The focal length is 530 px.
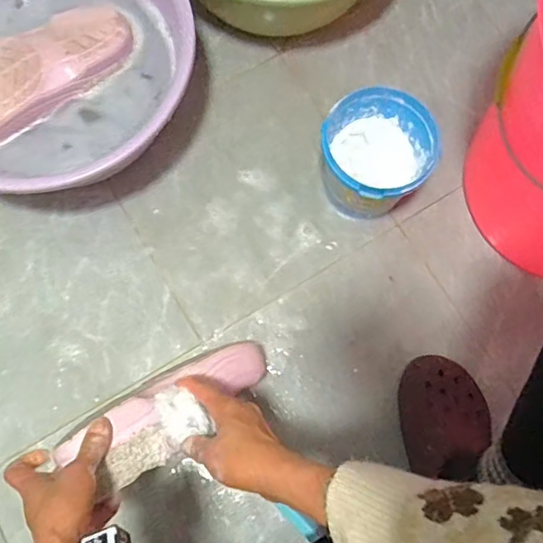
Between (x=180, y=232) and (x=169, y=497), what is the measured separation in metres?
0.323

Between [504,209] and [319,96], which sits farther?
[319,96]

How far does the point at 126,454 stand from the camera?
1.545ft

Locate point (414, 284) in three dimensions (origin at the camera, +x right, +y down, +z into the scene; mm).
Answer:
(185, 17, 687)

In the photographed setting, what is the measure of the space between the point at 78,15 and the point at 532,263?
625mm

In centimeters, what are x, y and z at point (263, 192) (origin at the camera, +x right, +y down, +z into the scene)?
(-1.1, -10.6, 71.0)

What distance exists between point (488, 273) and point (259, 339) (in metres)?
0.312

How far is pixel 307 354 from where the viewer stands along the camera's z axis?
2.151 feet

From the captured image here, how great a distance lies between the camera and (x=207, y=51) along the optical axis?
0.745m

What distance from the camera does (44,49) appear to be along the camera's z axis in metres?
0.629

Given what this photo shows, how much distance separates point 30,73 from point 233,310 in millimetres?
366

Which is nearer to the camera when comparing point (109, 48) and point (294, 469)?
point (294, 469)

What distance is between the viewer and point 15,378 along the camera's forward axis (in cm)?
64.7

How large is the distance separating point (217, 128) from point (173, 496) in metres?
0.469

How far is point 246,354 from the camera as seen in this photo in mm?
598

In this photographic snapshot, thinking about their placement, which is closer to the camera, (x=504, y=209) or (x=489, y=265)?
(x=504, y=209)

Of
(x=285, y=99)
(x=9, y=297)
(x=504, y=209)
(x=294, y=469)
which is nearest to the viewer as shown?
(x=294, y=469)

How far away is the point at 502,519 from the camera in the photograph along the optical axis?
28.9cm

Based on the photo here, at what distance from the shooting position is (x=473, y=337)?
67.3 cm

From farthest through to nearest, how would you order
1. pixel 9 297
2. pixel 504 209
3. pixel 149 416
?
pixel 9 297
pixel 504 209
pixel 149 416

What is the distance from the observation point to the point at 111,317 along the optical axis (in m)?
0.667

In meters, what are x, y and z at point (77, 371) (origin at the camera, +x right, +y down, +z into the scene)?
(-0.236, 0.122, 0.650)

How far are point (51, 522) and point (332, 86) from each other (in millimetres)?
625
